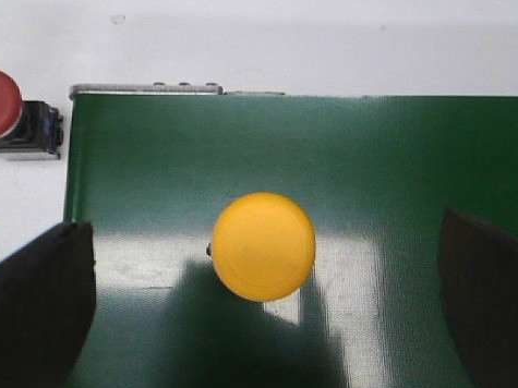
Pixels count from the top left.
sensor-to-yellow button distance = 16.9 cm
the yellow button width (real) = 3.3 cm
